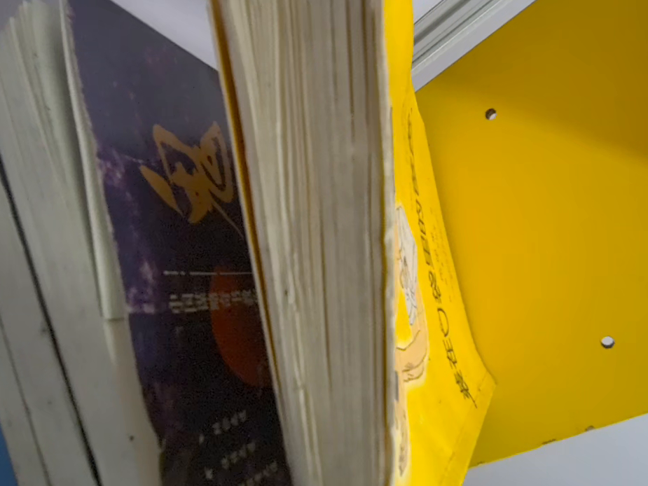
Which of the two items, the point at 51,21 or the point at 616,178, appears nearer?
the point at 51,21

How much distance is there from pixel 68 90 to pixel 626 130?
9.30 inches

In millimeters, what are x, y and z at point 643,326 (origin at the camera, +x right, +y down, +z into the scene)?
(154, 38, 223)

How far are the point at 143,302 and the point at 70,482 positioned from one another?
0.145 feet

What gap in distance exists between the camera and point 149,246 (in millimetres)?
115

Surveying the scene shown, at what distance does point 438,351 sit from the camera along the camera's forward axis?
0.565 ft

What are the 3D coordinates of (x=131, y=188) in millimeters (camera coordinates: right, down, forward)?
(-46, -12, 115)

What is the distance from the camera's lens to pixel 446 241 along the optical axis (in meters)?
0.260

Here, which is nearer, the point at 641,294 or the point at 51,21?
the point at 51,21

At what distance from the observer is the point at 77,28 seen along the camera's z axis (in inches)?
4.52

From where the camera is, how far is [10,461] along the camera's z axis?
121 mm

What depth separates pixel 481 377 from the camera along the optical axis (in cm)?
24.0

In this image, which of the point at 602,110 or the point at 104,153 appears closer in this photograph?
the point at 104,153

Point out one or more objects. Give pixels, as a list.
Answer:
- yellow cartoon book [421,279]

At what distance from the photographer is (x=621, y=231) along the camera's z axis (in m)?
0.229

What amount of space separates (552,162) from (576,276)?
0.184 ft

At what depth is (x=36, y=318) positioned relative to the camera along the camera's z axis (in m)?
0.114

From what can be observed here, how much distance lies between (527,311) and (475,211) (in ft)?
0.191
